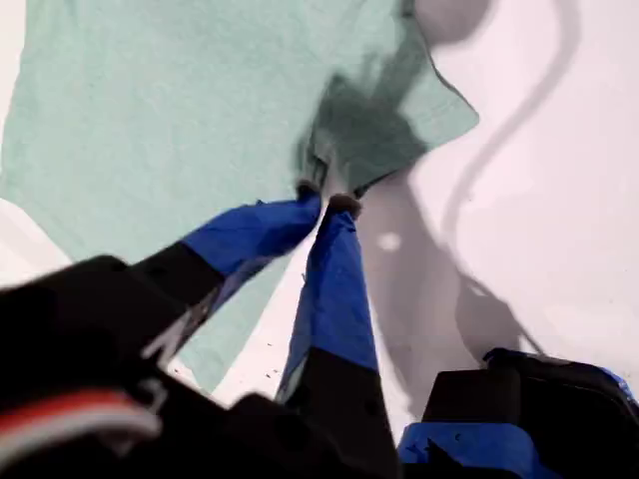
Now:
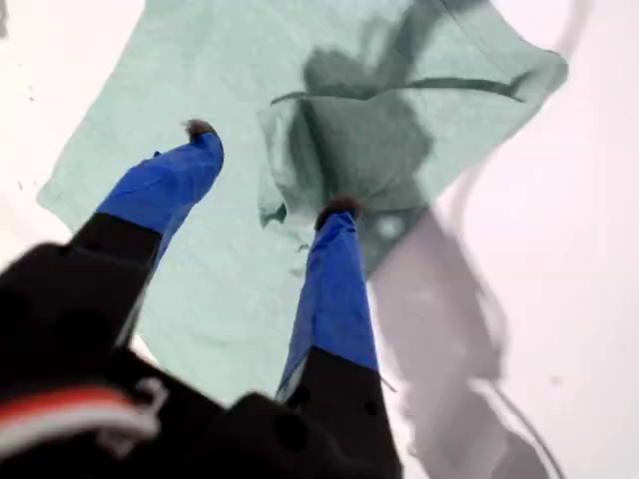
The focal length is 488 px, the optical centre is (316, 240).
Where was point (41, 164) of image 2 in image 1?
out of view
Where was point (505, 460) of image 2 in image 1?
[453, 308]
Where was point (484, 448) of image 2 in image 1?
[430, 301]
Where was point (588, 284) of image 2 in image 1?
[468, 85]
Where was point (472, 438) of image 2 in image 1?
[417, 295]
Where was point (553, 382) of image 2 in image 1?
[469, 203]
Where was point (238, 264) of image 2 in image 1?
[173, 186]
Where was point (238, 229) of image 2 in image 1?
[164, 148]
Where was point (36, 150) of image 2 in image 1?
out of view
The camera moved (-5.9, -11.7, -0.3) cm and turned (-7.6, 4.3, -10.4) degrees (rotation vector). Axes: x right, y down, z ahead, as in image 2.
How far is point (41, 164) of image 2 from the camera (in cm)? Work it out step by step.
Match in image 1: out of view, so can't triangulate
Estimated depth ≈ 36.7 cm
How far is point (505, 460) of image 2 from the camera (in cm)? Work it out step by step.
Match in image 1: (453, 308)
Lens distortion: small
With the camera's turn undone = (453, 308) rotated by (7.6, -4.3, 10.4) degrees = (405, 262)
Disparity in y = 262 - 460 = -198 px
Pixels from centre = 262 - 240 = 22 px
Depth = (focal length * move down - pixels from centre * move ahead) / disparity = (488 * (-11.7) - 22 * (-0.3)) / (-198) = (-5709.6 - (-6.6)) / (-198) = -5703 / (-198) = 28.8 cm
